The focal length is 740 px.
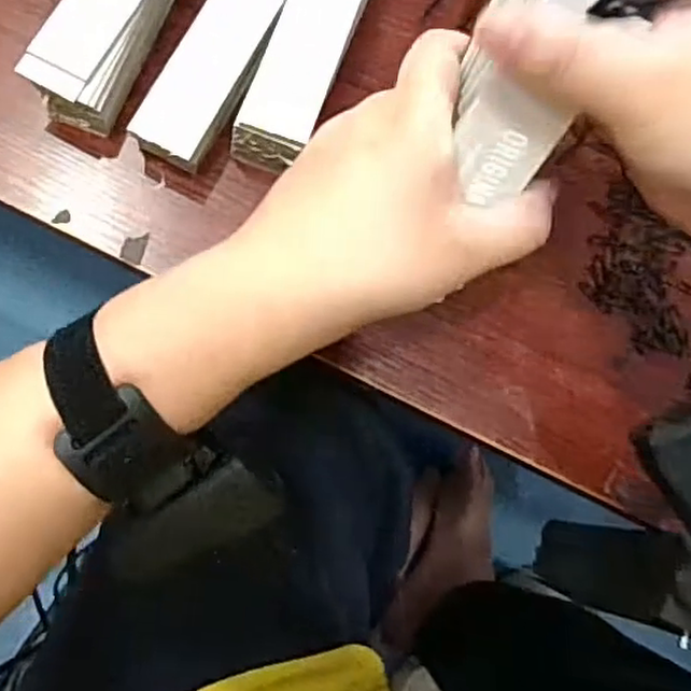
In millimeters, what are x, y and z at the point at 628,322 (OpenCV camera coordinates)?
(125, -16, 367)

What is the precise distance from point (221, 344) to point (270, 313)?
0.020m

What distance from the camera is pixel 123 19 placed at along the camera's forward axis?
0.310 m

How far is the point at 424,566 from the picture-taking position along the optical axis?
2.725 feet

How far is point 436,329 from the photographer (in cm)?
35.1

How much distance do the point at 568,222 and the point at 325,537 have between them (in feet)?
0.746

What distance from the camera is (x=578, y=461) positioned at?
35.1 centimetres

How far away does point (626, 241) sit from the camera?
37.4 cm

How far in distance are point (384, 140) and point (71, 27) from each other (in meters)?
0.163

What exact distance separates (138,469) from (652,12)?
224 mm

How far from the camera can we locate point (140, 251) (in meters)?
0.333

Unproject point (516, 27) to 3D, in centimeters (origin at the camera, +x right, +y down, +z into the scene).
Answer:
(4.8, -9.4, 21.3)

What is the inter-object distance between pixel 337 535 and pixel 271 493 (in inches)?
1.80

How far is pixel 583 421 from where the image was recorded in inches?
13.94

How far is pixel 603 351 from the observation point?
14.27 inches

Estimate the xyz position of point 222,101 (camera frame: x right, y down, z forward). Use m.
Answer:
(-0.058, -0.113, 0.319)

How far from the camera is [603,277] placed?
368mm

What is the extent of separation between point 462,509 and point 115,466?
63.2 cm
